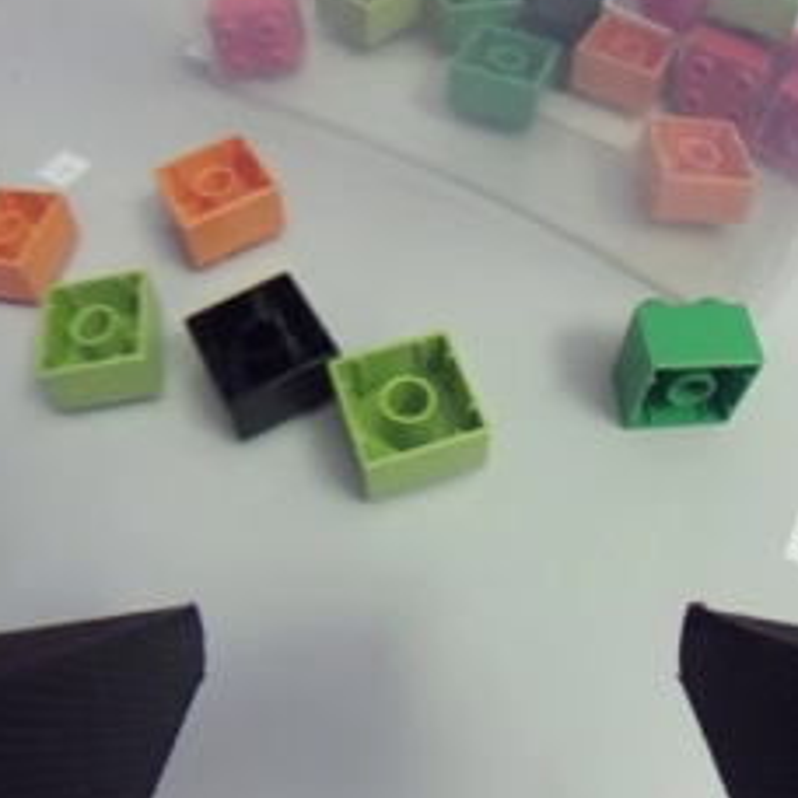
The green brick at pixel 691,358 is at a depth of 0.190 m.
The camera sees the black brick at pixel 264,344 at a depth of 0.206 m.
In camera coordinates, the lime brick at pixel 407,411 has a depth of 0.202 m.
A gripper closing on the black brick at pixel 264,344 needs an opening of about 0.031 m.
